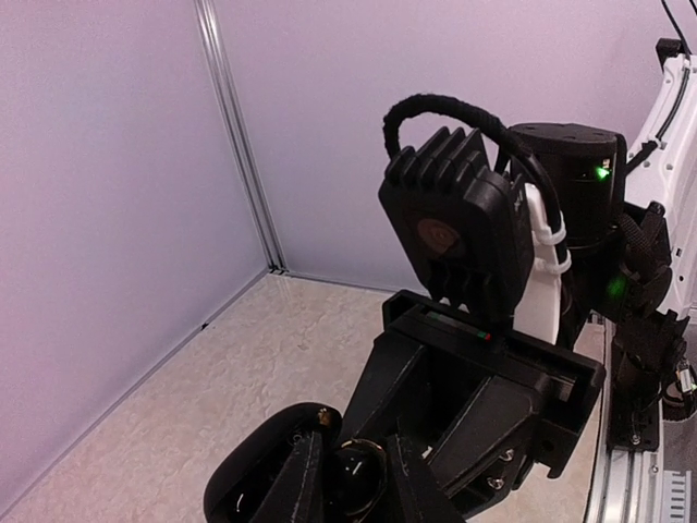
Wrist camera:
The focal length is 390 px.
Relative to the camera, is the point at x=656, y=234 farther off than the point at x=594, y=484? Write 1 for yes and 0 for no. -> 0
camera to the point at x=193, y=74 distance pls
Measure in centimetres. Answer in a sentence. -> It's roughly 67.9cm from the lens.
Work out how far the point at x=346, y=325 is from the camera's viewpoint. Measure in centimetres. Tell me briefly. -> Roughly 66.2cm from the viewpoint.
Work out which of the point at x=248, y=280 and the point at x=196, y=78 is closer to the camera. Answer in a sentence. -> It's the point at x=196, y=78.
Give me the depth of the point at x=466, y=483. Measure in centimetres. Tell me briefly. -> Looks like 9.7cm.
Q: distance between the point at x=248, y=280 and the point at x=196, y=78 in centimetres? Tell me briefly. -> approx 47.3cm
